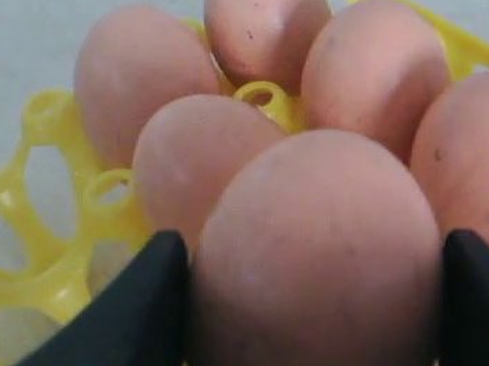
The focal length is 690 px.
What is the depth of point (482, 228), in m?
0.148
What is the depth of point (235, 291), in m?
0.097
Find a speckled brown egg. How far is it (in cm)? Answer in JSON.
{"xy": [143, 59], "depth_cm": 19.9}
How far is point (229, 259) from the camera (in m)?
0.099
